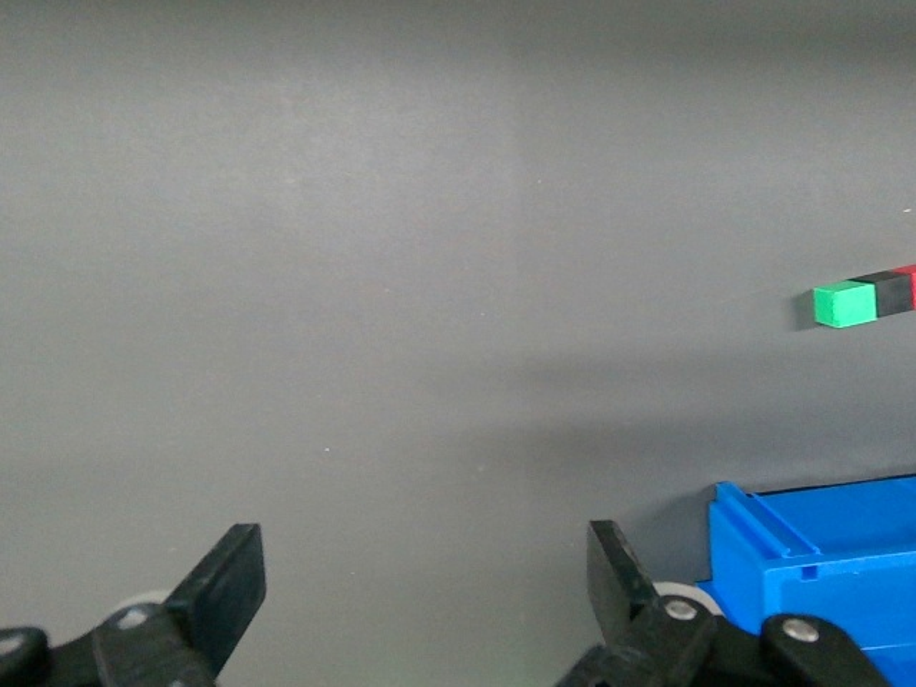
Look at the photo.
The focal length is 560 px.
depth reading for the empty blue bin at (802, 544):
47.3cm
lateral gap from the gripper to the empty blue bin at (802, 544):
right: 30.2cm
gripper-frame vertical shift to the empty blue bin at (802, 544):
down: 13.2cm
